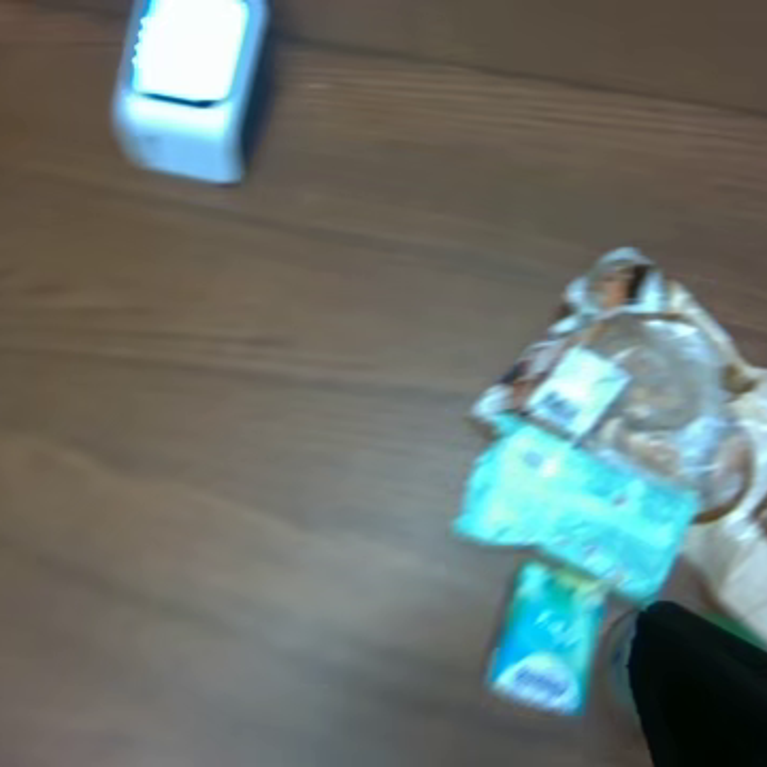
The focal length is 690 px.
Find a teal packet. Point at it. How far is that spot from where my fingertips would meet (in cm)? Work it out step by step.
Where the fingertips would meet: at (301, 634), depth ≈ 9.5 cm
Teal packet: at (548, 640), depth ≈ 39.4 cm
Ahead = object depth − fingertip depth = 39.4 − 9.5 = 29.9 cm
Right of the fingertips ≈ 14.1 cm
Down from the fingertips ≈ 11.4 cm
Total distance = √(ahead² + right² + down²) = √(29.9² + 14.1² + 11.4²) = 35.0 cm
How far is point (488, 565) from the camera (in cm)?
43.6
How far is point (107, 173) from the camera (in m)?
0.566
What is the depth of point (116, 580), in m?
0.470
